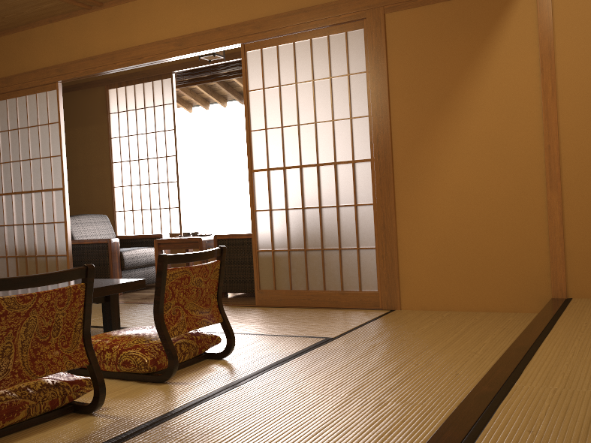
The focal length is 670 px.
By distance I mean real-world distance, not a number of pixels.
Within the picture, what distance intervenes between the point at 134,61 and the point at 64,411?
359cm

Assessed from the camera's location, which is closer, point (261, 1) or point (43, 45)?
point (261, 1)

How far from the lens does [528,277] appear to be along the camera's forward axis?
404 cm

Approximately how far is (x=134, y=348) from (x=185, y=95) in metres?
6.53

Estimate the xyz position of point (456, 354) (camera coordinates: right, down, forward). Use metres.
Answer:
(0.73, 0.60, 3.05)

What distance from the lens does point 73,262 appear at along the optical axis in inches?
245

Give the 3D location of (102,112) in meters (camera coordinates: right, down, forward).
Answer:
(-2.27, -1.29, 7.74)

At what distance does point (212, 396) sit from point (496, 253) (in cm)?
225

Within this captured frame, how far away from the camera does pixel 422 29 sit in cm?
426

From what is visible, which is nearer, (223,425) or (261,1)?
(223,425)

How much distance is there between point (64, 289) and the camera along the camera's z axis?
225 cm

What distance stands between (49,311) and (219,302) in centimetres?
107

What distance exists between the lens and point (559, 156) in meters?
3.93

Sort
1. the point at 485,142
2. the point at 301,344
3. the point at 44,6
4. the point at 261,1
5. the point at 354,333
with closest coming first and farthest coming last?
the point at 301,344 → the point at 354,333 → the point at 485,142 → the point at 261,1 → the point at 44,6

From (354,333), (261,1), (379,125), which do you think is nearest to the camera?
(354,333)

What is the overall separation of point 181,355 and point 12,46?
4268 millimetres

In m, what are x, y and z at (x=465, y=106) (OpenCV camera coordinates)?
(1.05, -0.71, 4.16)

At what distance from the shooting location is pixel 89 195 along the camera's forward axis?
7890 mm

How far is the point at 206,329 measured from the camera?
4.02 metres

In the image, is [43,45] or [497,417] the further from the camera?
[43,45]

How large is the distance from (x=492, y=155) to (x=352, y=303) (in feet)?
4.40

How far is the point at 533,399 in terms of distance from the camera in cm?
202

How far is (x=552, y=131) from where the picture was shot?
3.93 meters
